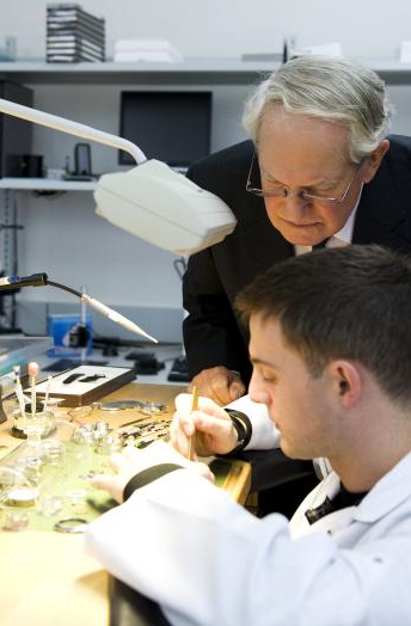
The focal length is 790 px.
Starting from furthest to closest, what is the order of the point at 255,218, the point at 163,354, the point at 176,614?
1. the point at 163,354
2. the point at 255,218
3. the point at 176,614

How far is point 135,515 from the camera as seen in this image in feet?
3.00

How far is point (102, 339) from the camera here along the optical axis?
332 centimetres

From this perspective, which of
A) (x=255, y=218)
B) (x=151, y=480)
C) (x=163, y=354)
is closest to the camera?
(x=151, y=480)

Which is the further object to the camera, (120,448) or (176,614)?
(120,448)

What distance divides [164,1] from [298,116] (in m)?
2.39

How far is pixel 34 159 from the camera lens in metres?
3.32

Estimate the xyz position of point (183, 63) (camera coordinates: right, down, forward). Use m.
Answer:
(-0.09, -0.97, 3.06)

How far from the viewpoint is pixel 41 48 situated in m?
3.50

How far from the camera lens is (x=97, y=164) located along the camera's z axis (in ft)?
11.5

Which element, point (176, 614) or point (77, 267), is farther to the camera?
point (77, 267)

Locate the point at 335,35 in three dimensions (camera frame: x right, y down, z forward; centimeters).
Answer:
(54, -116, 328)

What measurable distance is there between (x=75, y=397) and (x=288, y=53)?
186 cm

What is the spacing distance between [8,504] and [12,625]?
0.32m

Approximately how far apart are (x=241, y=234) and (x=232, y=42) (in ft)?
6.24

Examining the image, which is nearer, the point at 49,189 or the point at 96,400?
the point at 96,400

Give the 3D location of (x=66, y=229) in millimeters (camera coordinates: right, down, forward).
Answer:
(-636, -380, 3600)

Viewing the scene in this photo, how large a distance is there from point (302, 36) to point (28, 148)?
128 cm

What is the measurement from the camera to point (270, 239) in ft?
5.60

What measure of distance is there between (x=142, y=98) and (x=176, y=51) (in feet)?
0.88

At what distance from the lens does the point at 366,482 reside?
1039 mm

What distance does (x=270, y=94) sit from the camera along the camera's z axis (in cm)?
129

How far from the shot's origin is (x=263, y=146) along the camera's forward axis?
1.30 metres
